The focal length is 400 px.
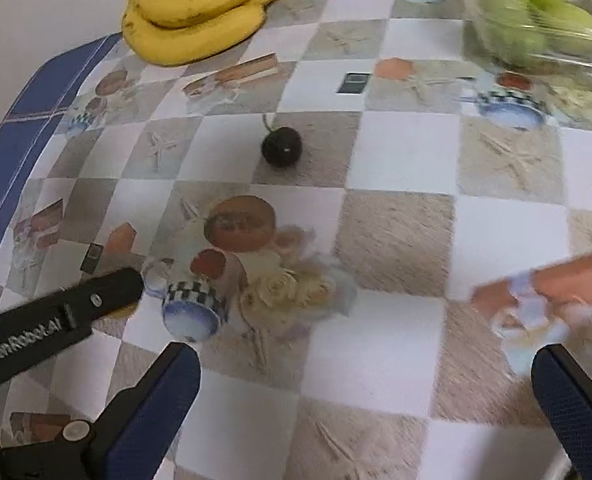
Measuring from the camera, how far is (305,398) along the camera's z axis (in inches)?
7.67

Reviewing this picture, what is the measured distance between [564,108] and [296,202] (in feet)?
0.636

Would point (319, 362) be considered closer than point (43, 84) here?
Yes

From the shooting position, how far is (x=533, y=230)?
0.619 feet

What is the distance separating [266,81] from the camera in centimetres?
31.1

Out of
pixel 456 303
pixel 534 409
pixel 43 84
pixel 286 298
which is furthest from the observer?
pixel 43 84

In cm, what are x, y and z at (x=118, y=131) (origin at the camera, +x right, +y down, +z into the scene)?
(-17.8, -10.4, 35.5)

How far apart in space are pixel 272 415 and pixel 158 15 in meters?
0.368

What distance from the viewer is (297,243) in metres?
0.235

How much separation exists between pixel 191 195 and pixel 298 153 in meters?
0.086

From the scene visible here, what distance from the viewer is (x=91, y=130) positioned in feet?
1.242

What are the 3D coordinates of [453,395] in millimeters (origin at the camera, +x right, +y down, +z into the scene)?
(74, 76, 170)

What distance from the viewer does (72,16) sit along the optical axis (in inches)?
18.99

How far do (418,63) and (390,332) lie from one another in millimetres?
202

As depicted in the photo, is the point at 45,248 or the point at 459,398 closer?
the point at 459,398

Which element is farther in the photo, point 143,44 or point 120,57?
point 120,57

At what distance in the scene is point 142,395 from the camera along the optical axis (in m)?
0.084

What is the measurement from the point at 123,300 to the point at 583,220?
0.249 m

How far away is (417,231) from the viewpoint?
0.212 metres

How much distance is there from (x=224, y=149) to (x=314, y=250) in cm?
11.5

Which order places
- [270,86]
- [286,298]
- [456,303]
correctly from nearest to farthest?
[456,303] → [286,298] → [270,86]

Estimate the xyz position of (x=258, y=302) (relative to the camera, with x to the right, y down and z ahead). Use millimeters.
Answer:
(-22, 36, 227)

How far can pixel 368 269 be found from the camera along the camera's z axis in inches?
8.39
